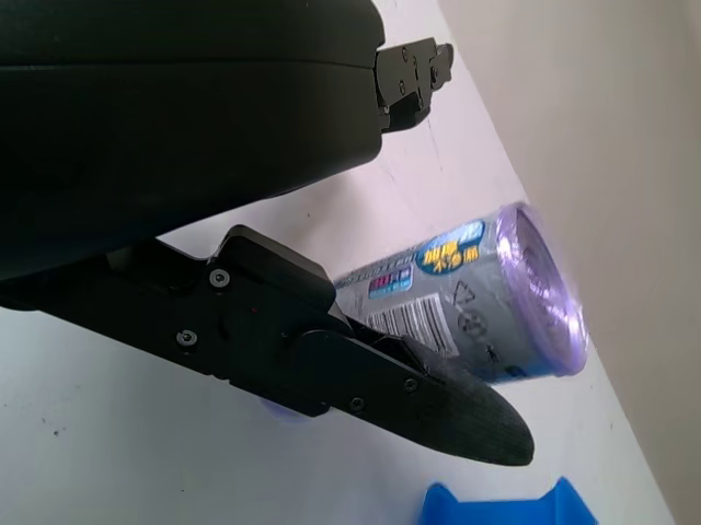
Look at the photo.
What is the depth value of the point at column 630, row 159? 533 mm
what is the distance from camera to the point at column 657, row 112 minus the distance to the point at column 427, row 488 267 mm
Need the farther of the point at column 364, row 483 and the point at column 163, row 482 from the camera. The point at column 364, row 483
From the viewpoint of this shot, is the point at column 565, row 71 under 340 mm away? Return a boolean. False
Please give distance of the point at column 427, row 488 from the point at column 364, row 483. 55 mm
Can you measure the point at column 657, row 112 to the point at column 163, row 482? 611 mm
